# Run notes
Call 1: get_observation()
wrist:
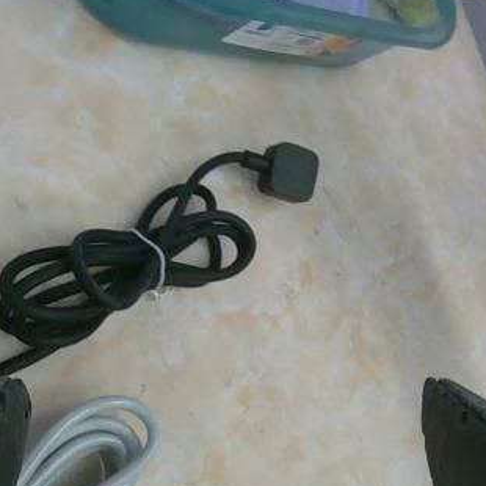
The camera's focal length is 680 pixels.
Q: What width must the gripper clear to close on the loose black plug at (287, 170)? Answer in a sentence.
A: To grasp the loose black plug at (287, 170), the gripper must open about 49 mm.
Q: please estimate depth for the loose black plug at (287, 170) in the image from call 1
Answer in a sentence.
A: Looking through the camera, the loose black plug at (287, 170) in the image from call 1 is about 436 mm away.
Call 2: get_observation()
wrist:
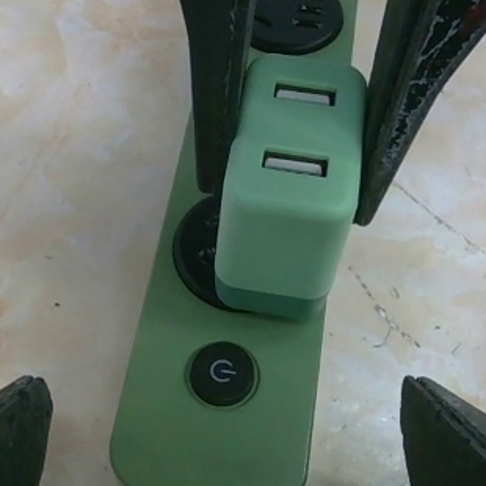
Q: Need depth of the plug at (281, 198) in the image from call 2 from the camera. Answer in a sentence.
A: From where the picture was taken, the plug at (281, 198) in the image from call 2 is about 125 mm away.
